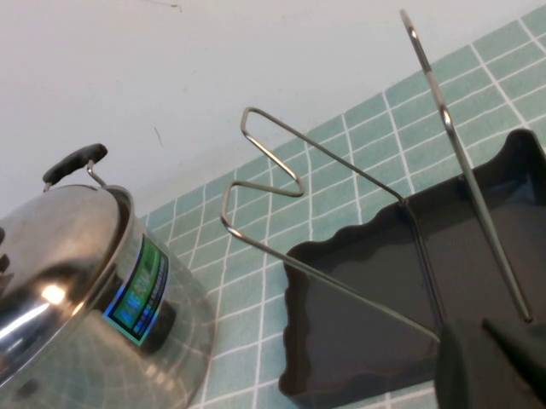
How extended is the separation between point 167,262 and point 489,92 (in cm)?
32.7

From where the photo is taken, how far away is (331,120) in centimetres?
60.4

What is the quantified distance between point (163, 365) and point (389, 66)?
398 millimetres

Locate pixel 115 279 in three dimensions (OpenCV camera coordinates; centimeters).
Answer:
(-10.4, 4.3, 34.9)

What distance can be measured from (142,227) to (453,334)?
326 mm

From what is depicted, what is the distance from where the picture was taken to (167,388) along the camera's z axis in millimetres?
382

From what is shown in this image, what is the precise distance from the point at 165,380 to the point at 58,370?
0.276 ft

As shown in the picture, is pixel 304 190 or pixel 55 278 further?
pixel 304 190

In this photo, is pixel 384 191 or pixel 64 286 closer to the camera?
pixel 64 286

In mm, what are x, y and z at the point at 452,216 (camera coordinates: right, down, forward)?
(137, 1, 394)

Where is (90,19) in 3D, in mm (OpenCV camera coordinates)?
(-192, -209, 553)

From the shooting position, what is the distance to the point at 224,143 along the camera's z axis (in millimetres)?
651

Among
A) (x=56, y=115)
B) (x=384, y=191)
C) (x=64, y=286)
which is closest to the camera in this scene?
(x=64, y=286)

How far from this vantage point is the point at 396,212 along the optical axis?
16.34 inches

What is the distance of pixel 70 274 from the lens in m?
0.331

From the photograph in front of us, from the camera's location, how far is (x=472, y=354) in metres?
0.097

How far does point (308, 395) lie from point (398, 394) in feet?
0.195

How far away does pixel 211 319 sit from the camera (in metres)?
0.447

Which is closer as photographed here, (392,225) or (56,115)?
(392,225)

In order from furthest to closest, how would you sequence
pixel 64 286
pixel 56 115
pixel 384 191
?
pixel 56 115 → pixel 384 191 → pixel 64 286

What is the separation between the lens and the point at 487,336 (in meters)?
0.103

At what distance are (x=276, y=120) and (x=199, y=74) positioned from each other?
105mm

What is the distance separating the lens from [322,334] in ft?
1.258
